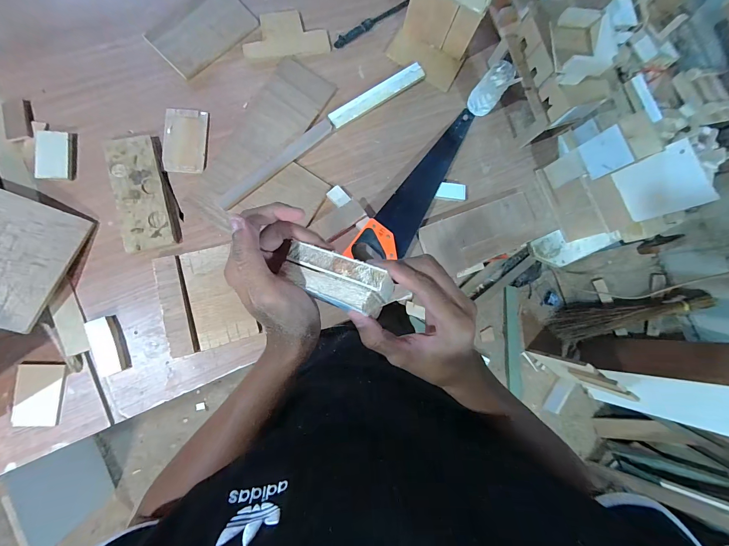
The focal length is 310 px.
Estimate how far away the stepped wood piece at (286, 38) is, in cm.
72.9
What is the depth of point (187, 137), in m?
0.668
